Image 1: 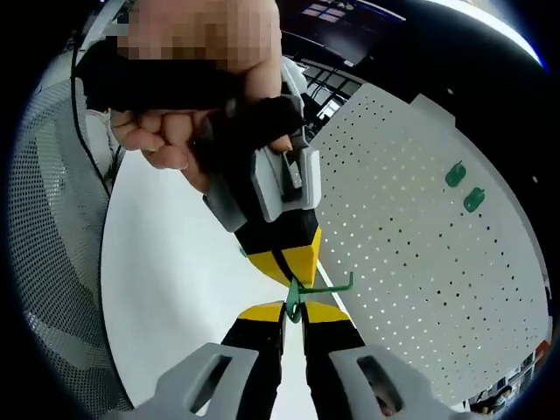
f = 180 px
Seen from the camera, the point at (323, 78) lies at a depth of 153.9 inches.
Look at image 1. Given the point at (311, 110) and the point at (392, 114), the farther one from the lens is the point at (311, 110).
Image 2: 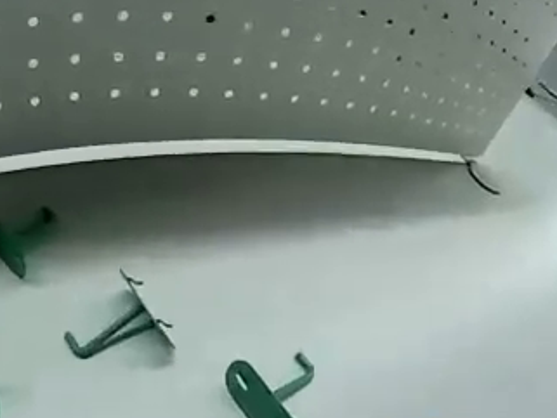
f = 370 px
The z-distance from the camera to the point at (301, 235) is 9.3 inches.
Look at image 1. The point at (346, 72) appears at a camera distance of 130.7 inches.
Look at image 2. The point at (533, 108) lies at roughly 46.6 inches from the camera.
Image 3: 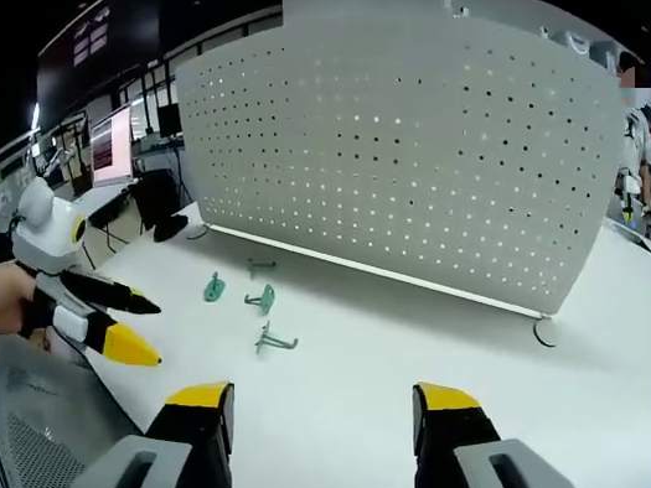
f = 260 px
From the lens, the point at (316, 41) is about 10.3 inches away.
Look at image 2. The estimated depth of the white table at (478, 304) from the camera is 9.4 inches.
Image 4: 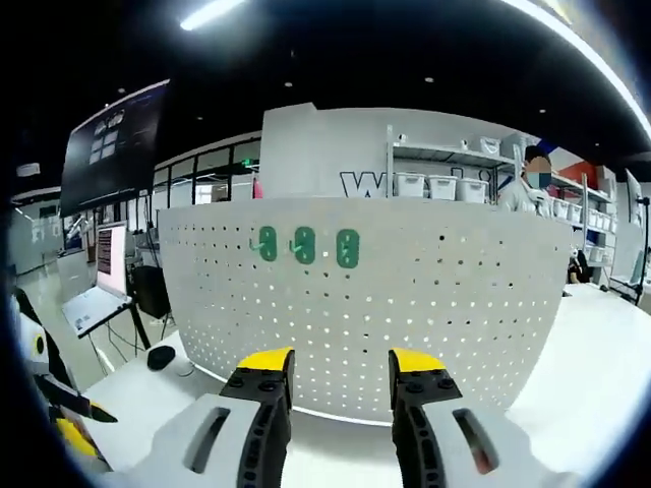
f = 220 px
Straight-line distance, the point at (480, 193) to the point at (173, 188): 222.4 inches.
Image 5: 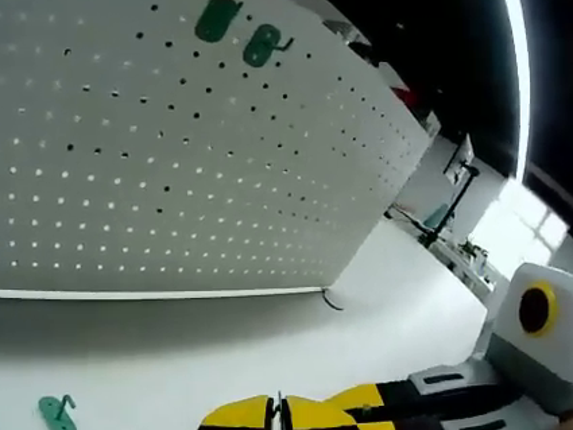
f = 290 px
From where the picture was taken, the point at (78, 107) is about 6.8 inches away.
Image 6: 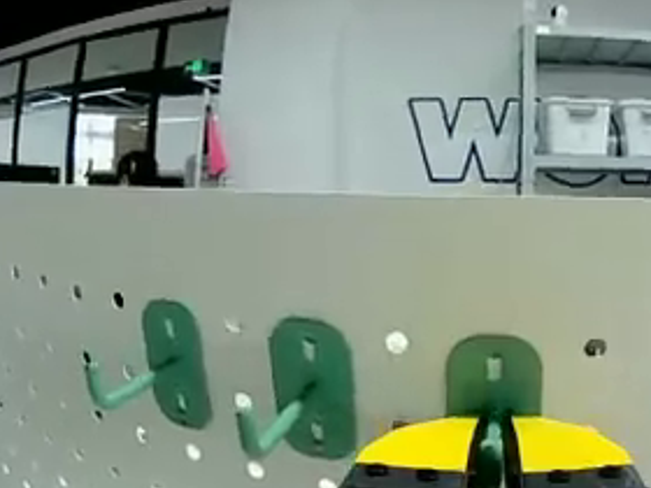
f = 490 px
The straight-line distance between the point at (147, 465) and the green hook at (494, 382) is 5.5 inches.
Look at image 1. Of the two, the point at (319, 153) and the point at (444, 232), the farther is the point at (319, 153).
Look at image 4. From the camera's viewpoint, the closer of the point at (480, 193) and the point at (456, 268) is the point at (456, 268).
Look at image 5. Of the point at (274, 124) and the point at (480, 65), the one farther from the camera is the point at (480, 65).
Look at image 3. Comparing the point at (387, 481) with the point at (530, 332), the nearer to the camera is the point at (387, 481).
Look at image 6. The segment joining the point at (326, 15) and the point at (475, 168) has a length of 48.6 inches.
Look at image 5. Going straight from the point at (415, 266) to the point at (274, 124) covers 45.5 inches.
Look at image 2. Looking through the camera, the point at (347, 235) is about 9.8 inches away.
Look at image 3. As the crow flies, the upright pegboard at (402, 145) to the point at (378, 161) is 1.5 inches.
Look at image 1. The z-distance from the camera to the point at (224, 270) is 9.2 inches.
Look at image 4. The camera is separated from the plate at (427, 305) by 9.0 inches.
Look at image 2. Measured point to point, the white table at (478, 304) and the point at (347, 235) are 4.5 inches apart.
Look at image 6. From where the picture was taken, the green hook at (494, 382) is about 4.6 inches away.
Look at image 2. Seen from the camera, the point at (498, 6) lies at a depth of 9.9 inches.
